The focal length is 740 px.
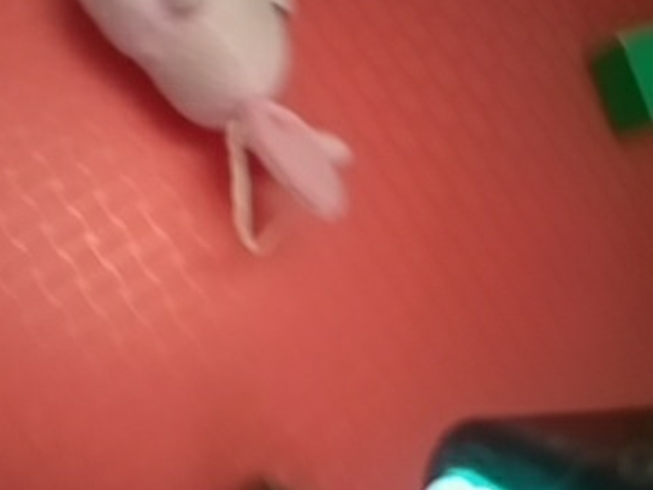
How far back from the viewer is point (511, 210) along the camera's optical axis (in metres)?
0.233

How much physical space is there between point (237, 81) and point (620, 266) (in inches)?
5.60

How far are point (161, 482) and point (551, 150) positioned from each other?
154 millimetres

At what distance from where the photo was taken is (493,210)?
0.231m

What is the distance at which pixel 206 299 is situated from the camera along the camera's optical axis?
190 millimetres

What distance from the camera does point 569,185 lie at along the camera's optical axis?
0.243 metres

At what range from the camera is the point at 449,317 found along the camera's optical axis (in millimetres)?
219

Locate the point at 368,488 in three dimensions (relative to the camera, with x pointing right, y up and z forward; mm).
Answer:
(12, -65, 200)

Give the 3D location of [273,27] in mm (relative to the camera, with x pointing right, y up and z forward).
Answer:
(-12, 51, 173)

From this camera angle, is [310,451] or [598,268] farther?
[598,268]

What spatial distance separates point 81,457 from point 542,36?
189 mm

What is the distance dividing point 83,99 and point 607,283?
0.167m

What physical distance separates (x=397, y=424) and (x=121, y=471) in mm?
77

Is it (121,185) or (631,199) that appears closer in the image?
(121,185)

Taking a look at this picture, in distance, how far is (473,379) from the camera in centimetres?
21.9

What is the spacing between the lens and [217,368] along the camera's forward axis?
18.8 centimetres

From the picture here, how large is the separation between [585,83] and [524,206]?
49mm

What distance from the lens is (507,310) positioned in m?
0.227

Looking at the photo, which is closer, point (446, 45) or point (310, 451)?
point (310, 451)

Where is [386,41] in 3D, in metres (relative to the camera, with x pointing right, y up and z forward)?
(0.018, 0.060, 0.225)

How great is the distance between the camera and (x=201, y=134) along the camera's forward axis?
0.645 feet
